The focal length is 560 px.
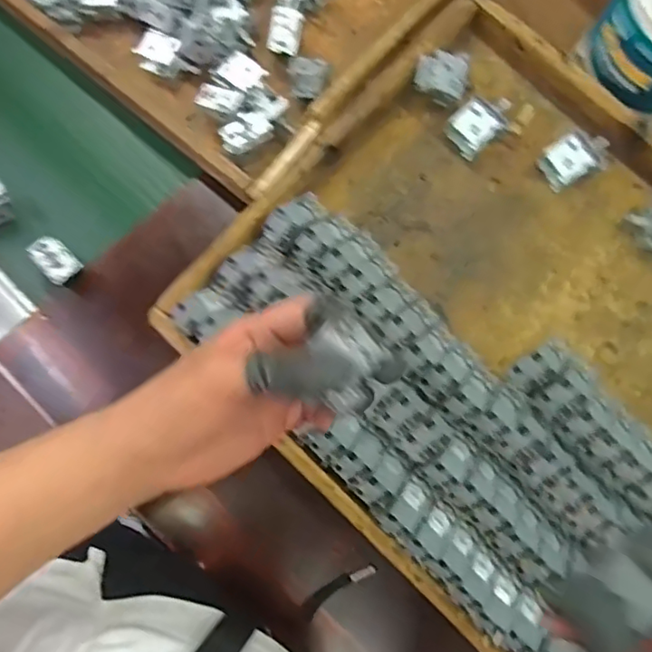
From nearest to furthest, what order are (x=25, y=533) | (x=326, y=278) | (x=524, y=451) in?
1. (x=25, y=533)
2. (x=524, y=451)
3. (x=326, y=278)

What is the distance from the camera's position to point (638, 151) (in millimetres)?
464

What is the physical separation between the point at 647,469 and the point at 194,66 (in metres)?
0.51

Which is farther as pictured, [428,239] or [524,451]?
[428,239]

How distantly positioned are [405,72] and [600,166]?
0.591ft

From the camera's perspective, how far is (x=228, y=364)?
0.28 m

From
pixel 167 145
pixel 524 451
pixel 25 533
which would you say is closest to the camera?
pixel 25 533

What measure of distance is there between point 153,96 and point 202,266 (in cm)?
18.2

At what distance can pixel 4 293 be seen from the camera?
0.50 meters

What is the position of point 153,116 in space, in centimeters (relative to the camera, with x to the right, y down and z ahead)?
(-15.7, -19.0, 51.2)

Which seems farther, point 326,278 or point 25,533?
point 326,278

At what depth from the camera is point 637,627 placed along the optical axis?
0.862ft

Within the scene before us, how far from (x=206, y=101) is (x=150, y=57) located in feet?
0.27

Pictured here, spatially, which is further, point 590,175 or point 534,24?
point 534,24

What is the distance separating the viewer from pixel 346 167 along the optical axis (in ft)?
1.65

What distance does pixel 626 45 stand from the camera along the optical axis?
44.2cm

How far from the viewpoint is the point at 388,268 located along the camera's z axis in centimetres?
46.5

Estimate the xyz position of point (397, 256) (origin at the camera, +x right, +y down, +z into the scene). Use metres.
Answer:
(0.063, -0.061, 0.498)

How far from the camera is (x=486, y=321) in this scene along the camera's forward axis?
0.48 metres

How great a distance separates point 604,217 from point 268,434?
35.0 cm

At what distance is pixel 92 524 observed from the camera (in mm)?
310

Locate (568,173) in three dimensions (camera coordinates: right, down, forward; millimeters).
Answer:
(200, -126, 466)

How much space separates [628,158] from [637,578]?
1.137 feet
